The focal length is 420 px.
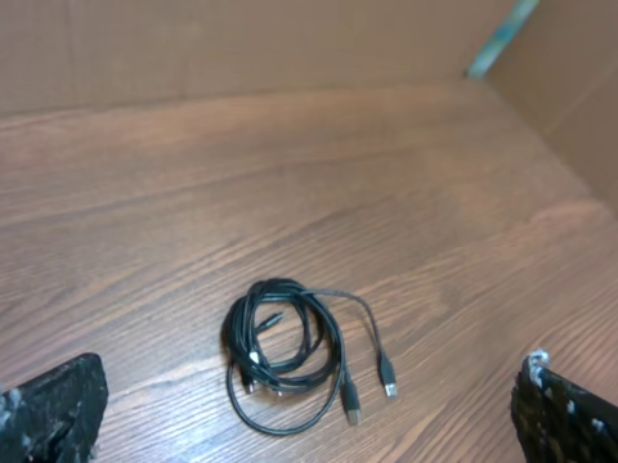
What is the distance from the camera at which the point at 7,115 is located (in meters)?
0.512

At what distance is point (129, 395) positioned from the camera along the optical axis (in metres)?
0.382

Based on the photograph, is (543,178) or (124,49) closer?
(124,49)

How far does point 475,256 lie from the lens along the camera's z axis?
25.12 inches

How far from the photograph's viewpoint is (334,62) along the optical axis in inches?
28.80

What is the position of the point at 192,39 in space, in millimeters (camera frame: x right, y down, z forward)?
(-156, -258, 561)

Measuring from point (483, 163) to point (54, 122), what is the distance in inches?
27.85

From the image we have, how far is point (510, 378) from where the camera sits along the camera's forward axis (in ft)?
1.738

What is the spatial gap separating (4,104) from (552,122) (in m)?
1.003

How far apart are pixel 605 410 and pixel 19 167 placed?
56.6cm

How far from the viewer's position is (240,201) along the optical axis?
0.551 meters

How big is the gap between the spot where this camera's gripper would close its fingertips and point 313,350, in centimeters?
37.9

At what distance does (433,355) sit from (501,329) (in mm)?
128

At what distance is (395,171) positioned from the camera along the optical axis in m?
0.693

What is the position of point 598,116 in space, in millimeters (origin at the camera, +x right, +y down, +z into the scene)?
(593, -236, 842)

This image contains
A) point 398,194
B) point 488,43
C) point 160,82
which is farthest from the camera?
point 488,43

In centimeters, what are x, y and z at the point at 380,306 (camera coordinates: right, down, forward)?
(9.1, 9.5, 52.8)

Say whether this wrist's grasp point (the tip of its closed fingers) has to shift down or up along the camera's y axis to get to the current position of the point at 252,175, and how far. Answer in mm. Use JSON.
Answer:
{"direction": "up", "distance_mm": 112}

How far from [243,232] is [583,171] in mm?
776

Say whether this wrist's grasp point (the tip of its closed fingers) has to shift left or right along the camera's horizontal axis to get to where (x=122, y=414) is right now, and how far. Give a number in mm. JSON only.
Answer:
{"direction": "left", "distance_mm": 165}

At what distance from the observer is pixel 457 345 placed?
0.533 meters

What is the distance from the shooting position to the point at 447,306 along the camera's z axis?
564 millimetres

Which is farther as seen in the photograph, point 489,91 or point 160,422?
point 489,91

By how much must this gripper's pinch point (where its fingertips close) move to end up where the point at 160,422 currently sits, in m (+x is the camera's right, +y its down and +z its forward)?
(-0.135, 0.139, 0.282)

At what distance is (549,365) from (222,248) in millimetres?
464

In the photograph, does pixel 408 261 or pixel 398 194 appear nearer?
pixel 408 261

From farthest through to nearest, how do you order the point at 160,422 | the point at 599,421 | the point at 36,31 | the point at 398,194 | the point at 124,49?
the point at 398,194
the point at 124,49
the point at 36,31
the point at 160,422
the point at 599,421
